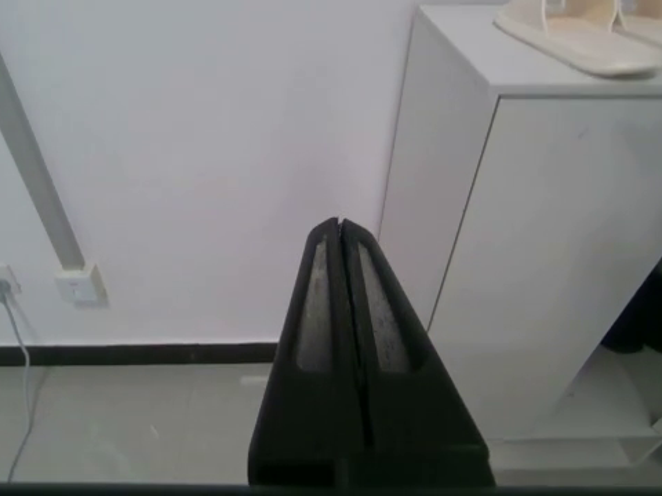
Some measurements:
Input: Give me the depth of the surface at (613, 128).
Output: 47.2 cm or so.
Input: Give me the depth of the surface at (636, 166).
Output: 50.7 cm or so.
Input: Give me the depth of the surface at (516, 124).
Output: 45.4 cm or so.
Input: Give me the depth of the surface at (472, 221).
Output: 52.5 cm or so.
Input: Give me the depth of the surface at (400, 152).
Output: 75.7 cm or so.
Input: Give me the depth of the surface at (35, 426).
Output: 99.3 cm or so.
